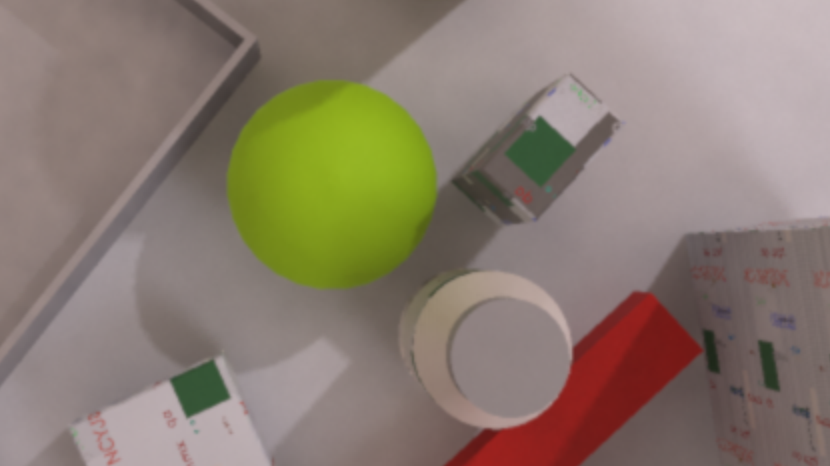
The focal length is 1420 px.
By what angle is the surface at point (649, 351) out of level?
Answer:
0 deg
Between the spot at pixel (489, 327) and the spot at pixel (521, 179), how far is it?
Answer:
47 millimetres
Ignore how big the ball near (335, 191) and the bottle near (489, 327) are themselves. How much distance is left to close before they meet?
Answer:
11 millimetres
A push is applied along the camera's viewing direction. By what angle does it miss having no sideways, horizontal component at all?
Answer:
5 deg
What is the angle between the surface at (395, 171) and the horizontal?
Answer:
35 deg
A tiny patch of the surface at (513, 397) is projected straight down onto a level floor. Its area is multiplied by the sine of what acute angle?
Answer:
90 deg
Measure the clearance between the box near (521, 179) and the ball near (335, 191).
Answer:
8 millimetres
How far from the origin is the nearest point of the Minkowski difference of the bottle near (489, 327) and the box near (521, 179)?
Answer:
15 millimetres
